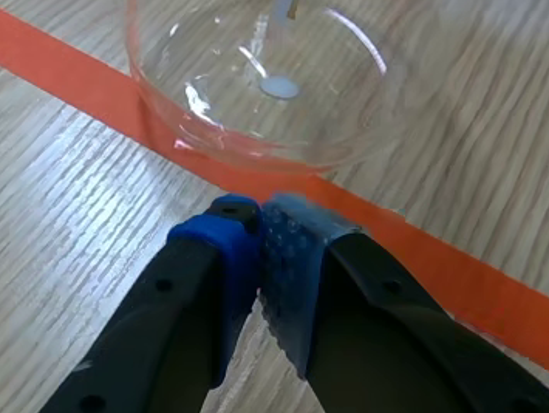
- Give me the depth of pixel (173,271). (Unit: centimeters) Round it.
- Approx. 12 cm
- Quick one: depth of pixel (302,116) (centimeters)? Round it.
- Approx. 19 cm
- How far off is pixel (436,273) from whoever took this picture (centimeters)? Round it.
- Approx. 17 cm
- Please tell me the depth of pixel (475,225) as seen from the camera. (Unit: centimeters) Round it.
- Approx. 18 cm
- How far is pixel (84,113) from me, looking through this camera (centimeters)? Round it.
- Approx. 18 cm
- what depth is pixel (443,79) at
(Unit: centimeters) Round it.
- Approx. 21 cm
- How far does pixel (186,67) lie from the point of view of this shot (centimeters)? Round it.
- Approx. 20 cm
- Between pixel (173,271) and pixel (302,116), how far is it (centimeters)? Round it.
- Approx. 9 cm
